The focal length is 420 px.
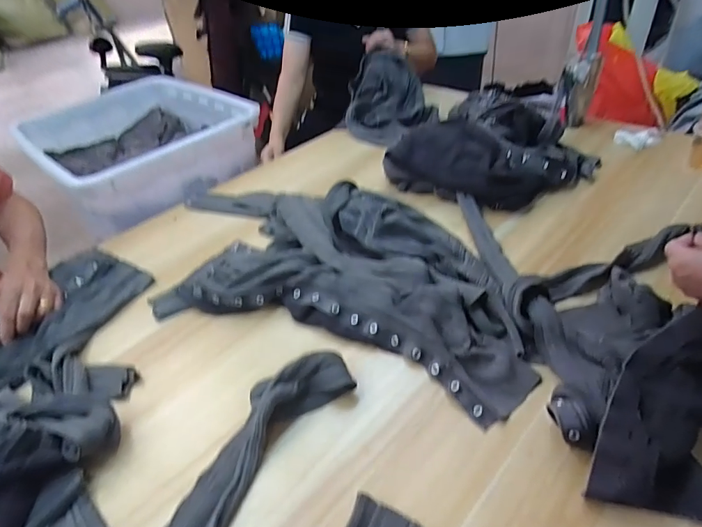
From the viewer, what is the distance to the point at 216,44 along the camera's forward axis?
207.7 centimetres

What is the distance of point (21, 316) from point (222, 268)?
30.3 centimetres

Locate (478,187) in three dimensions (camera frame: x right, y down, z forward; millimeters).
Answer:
(235, -140, 770)

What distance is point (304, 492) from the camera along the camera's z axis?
17.38 inches

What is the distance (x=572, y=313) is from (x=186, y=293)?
22.24 inches

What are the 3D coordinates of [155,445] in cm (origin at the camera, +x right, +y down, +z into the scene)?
(-23.1, 21.5, 49.5)

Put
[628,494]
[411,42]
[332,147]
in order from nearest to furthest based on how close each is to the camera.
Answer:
[628,494] → [332,147] → [411,42]

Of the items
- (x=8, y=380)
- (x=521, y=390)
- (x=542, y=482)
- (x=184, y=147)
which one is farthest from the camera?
(x=184, y=147)

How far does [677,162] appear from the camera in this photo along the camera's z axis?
2.763 feet

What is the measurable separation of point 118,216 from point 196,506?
1281mm

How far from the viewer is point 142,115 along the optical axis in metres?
2.107

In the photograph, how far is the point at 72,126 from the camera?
1.944 m

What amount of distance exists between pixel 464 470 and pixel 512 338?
0.176 metres

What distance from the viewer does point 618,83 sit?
107.2 centimetres

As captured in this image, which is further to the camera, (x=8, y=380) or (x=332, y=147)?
(x=332, y=147)

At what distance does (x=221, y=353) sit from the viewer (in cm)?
58.7

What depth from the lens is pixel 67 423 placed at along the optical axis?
48.4cm

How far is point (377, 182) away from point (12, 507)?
0.766 m

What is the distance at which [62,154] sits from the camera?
1.887 metres

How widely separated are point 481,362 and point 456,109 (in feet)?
2.306

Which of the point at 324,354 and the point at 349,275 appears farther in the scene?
the point at 349,275

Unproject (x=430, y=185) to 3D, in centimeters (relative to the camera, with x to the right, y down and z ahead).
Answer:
(15.7, -15.4, 82.4)

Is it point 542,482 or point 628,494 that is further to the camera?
point 542,482
